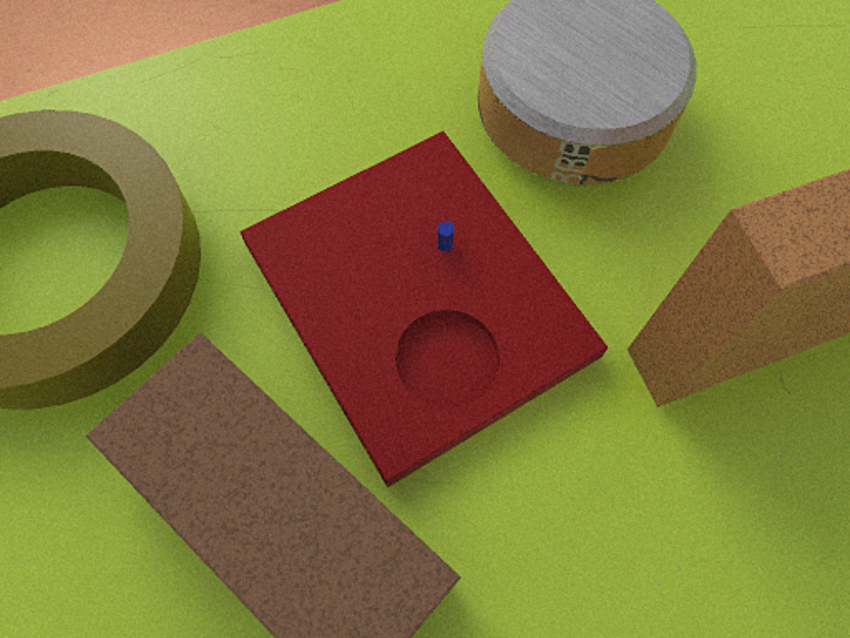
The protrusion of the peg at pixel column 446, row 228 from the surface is 12 mm.
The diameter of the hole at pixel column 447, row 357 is 37 mm.
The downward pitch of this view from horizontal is 67°.
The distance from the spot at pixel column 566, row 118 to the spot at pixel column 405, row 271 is 83 mm.
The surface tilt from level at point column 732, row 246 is 90°.
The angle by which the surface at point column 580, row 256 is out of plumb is 90°.
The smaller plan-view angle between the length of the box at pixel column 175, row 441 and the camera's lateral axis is 42°.
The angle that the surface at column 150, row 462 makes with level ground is 0°.
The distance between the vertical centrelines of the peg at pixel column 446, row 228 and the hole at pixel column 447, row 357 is 46 mm.
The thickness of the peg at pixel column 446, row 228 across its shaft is 6 mm.
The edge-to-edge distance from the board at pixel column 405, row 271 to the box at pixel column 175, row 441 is 8 mm.
